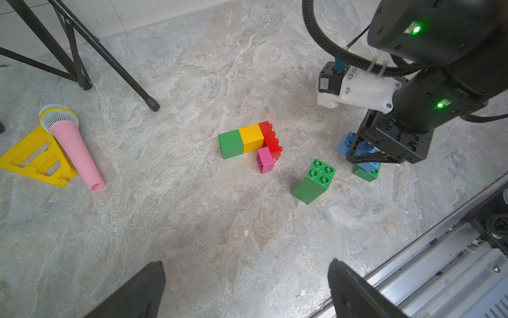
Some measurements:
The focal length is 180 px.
**How much approach distance remains between the fingertips and the end green brick located at (229, 143)? Answer in a sentence.**
Ignoring sideways offset, the end green brick located at (229, 143) is ahead of the fingertips along the approach axis by 22.4 cm.

**fingertips to the pink microphone located at (72, 149), forward component along the tool axis only? Answer in a sentence.**
The approach depth from the fingertips to the pink microphone located at (72, 149) is about 21.9 cm.

**How much further along its pointing direction must the tool tip go to reach the level of the lone green brick located at (367, 174)? Answer in a sentence.**
Along the gripper's pointing direction, the lone green brick located at (367, 174) lies ahead of the fingertips by 19.2 cm.

**How far must the arm move sideways so the gripper is aligned with the red brick located at (272, 137)? Answer in a sentence.**
To be in line with the red brick located at (272, 137), the fingertips should slide 4.4 cm to the right.

**fingers to the yellow brick located at (251, 137) how far
Answer in a sentence.**
The distance from the fingertips to the yellow brick located at (251, 137) is 23.3 cm.

**Sideways distance, fingertips to the end green brick located at (229, 143)? Answer in a sentence.**
Measured sideways from the fingers, the position of the end green brick located at (229, 143) is 3.0 cm to the left.

**Relative to the hand, does the pink brick located at (264, 161) fall on the left or right? Answer in a sentence.**
The lateral correction needed for the pink brick located at (264, 161) is to the right.

